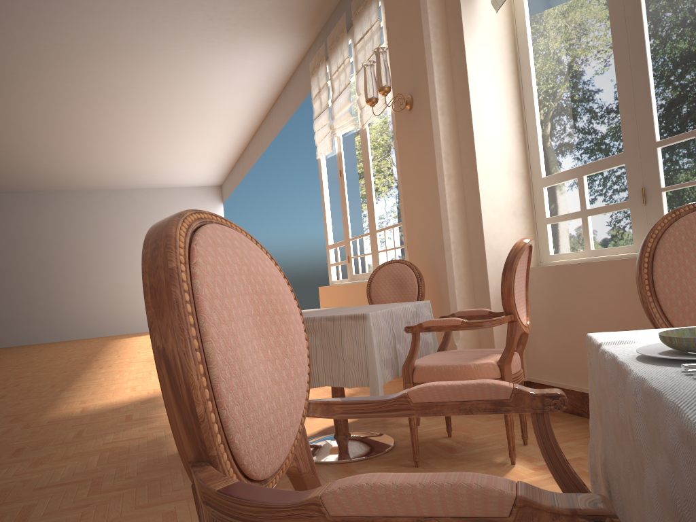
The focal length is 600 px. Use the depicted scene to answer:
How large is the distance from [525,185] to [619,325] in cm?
112

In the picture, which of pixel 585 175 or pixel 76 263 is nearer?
pixel 585 175

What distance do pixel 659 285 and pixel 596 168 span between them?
179 centimetres

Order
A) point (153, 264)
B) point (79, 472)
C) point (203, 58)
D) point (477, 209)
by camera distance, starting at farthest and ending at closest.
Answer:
point (203, 58), point (477, 209), point (79, 472), point (153, 264)

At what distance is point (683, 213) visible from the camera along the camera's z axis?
152 centimetres

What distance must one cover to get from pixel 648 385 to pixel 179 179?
16.3m

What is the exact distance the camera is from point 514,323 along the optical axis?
2.47 metres

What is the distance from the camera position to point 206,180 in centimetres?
1657

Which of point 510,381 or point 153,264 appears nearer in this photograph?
point 153,264

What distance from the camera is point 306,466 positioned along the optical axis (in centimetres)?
96

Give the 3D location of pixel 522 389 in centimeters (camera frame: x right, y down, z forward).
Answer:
(28, 19, 97)

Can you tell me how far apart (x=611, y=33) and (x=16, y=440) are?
420 cm

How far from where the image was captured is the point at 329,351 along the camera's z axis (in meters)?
2.56

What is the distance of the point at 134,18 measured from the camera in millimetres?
6764

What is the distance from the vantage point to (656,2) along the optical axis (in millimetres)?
2680

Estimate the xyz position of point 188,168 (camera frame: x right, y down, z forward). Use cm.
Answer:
(-392, -246, 1481)

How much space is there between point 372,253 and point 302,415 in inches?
208

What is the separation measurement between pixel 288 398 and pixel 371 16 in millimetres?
5412

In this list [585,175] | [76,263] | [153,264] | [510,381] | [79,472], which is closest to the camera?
[153,264]

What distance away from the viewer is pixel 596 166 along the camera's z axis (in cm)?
310

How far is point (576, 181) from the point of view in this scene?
3.27 m

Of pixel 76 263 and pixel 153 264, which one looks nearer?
pixel 153 264

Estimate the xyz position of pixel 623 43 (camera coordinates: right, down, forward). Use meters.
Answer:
(1.31, -1.07, 2.87)
